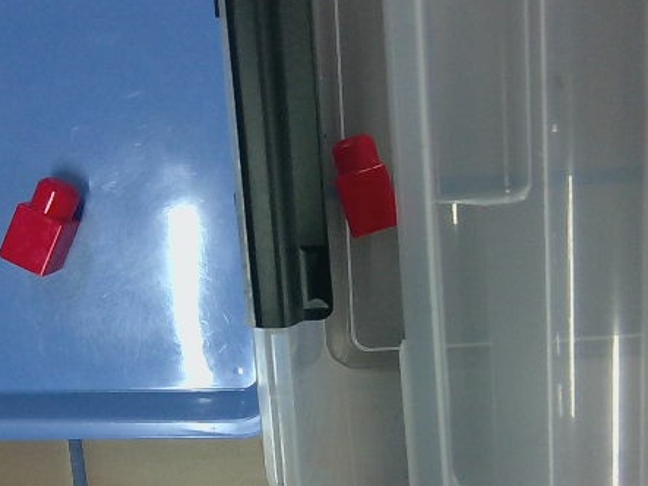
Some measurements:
What's the red block @ x=40, y=234's width? A rough figure will do. Answer in a sentence.
The physical width of the red block @ x=40, y=234 comes out to 4 centimeters.
length the red block @ x=40, y=234 please
A rough figure will do. Answer in a sentence.
Lengthwise, the red block @ x=40, y=234 comes in at around 6 centimeters.
Depth estimate for the red block @ x=40, y=234, please. A rough figure will do. Answer in a sentence.
The depth of the red block @ x=40, y=234 is 42 centimeters.
